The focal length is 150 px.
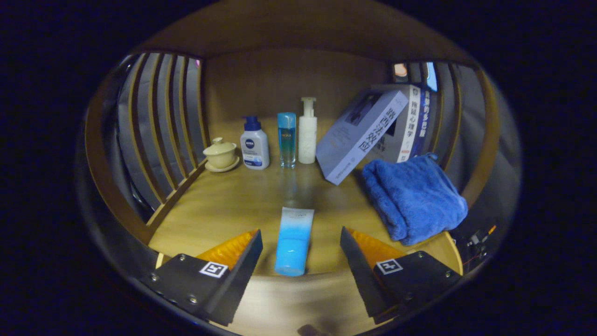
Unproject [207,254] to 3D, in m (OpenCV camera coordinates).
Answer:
(-0.069, 0.068, 0.081)

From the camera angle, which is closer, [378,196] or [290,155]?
[378,196]

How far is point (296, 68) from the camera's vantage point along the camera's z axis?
0.913 ft

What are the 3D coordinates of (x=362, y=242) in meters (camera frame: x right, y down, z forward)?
(0.051, 0.066, 0.109)

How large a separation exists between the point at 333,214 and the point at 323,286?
12.2cm

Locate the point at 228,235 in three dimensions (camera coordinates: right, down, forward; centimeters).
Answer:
(-9.7, 9.3, 17.0)

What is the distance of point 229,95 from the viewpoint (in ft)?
0.99

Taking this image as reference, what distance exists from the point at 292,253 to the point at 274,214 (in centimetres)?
9.3

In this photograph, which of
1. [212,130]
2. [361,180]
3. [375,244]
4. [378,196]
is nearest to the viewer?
[375,244]

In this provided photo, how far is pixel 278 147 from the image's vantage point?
39.4cm

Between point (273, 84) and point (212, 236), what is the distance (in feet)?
1.22

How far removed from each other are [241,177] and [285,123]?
15.6 centimetres

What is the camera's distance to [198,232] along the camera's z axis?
0.16 meters

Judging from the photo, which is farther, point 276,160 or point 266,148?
point 276,160

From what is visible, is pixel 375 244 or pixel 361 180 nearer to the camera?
pixel 375 244

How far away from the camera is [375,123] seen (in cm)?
22.1

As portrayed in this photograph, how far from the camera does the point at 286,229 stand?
0.548 ft

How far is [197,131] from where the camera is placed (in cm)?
32.5

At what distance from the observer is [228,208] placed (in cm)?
21.8

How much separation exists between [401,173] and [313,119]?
21.3 cm

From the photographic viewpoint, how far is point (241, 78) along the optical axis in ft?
0.92

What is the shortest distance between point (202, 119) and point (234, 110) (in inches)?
3.71

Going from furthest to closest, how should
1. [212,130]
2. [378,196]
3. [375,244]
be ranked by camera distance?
1. [212,130]
2. [378,196]
3. [375,244]
